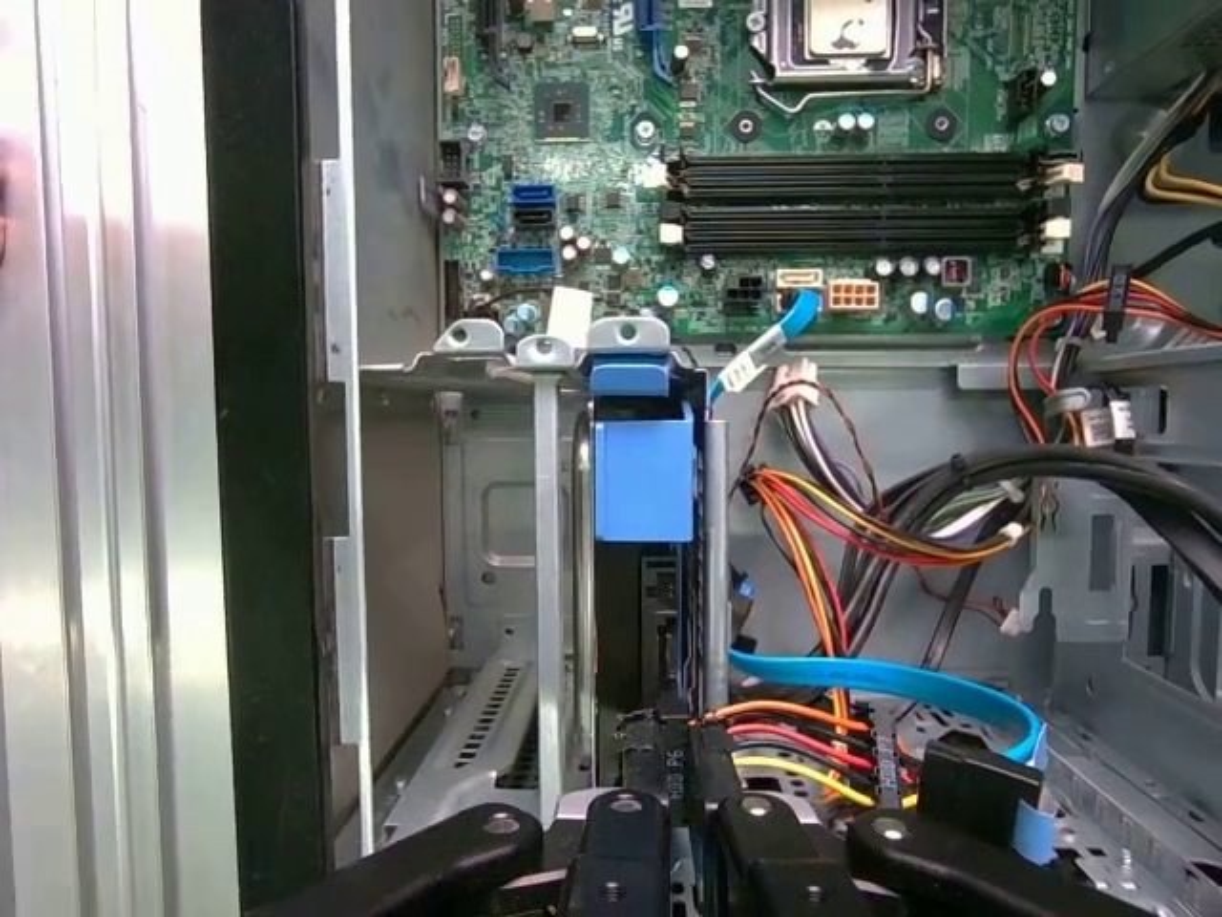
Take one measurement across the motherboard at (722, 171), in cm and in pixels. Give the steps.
Physical size: about 23.9 cm
Opposite edges: (440, 171), (1081, 171)
Size in the image = 1081 - 440 = 641 px
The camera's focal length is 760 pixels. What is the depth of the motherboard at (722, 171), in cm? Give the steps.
Distance = focal length * physical size / size in the image = 760 * 23.9 / 641 = 28.3 cm
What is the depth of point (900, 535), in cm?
24.0
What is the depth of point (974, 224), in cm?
28.7
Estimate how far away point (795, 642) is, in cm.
32.0
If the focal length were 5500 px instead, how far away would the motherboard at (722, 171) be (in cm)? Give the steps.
Distance = focal length * physical size / size in the image = 5500 * 23.9 / 641 = 205.1 cm
